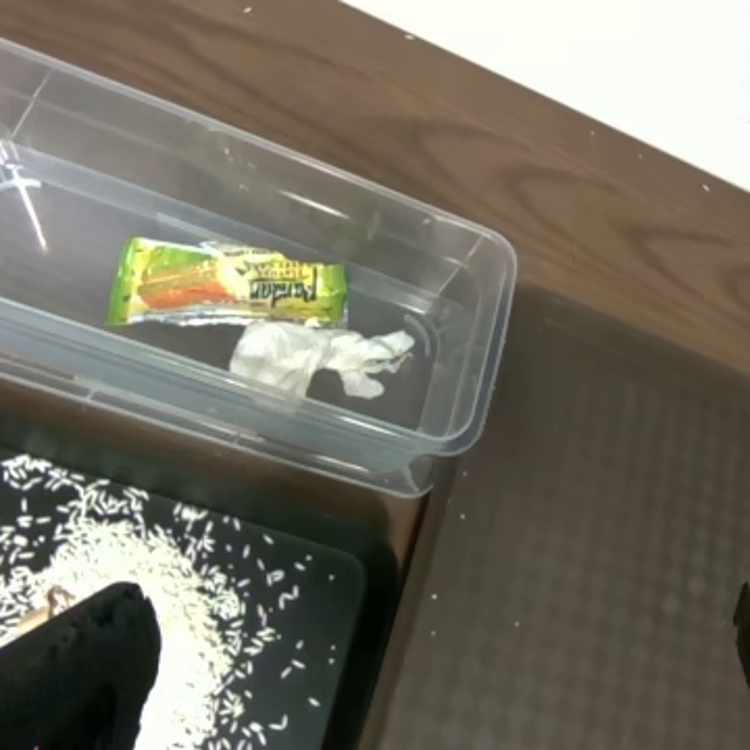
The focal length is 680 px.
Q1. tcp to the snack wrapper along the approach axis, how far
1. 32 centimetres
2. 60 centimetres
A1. 1. 32 centimetres

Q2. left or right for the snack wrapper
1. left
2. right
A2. 1. left

